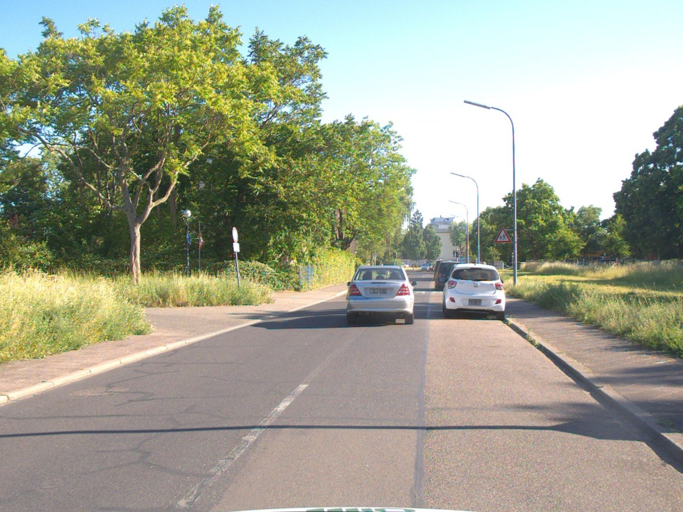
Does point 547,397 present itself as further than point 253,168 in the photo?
No

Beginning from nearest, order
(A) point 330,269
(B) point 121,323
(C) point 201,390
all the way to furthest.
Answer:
(C) point 201,390 → (B) point 121,323 → (A) point 330,269

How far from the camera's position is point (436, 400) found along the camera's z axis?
779cm

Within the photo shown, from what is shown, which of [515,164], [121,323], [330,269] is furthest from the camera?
[330,269]

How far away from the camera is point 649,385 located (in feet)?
27.8

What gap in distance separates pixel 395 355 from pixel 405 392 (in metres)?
3.26

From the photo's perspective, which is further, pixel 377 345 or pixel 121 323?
pixel 121 323

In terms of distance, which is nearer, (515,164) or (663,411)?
(663,411)

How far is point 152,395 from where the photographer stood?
27.8 feet

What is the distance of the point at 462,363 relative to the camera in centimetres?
1061

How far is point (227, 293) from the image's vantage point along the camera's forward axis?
87.7 feet

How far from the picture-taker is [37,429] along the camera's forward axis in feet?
22.6

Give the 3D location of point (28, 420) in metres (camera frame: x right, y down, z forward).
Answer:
(-3.33, 1.67, 7.26)

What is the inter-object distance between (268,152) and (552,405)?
29.2 meters

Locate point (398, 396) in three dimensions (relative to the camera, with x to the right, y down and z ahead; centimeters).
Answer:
(66, 156, 807)

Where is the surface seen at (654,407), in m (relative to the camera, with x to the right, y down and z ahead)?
(3.24, 1.50, 7.23)

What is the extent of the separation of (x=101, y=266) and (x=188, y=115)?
9.27 metres

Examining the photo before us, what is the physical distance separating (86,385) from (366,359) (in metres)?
4.24

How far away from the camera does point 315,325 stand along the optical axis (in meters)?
18.2

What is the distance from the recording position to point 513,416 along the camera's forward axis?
6.92 meters

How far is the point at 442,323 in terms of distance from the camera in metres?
18.3

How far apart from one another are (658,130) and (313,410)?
68139mm

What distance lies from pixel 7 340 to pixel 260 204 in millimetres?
24289
